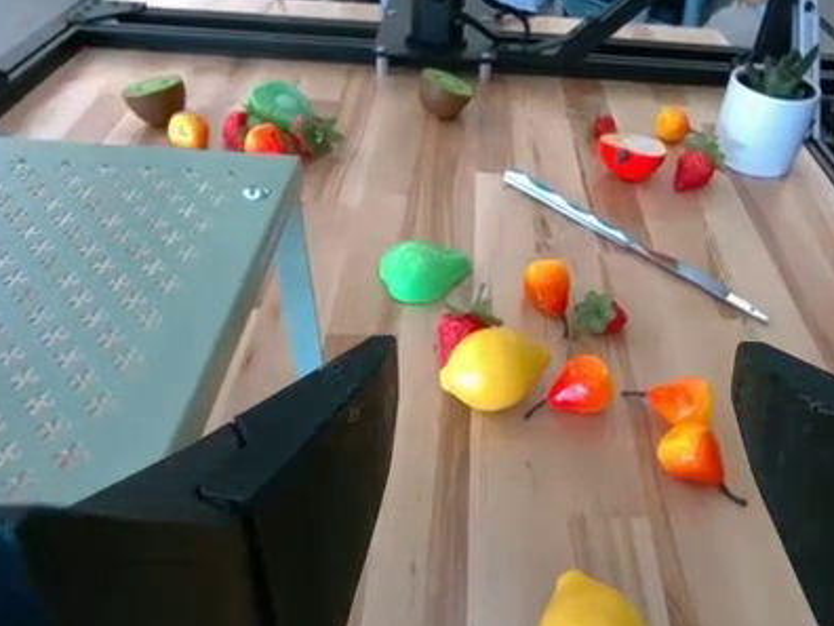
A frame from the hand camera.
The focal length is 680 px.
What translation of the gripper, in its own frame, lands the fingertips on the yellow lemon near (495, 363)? Left by 1.5 cm, down by 11.6 cm and forward by 22.1 cm
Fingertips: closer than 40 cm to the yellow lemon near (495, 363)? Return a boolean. True
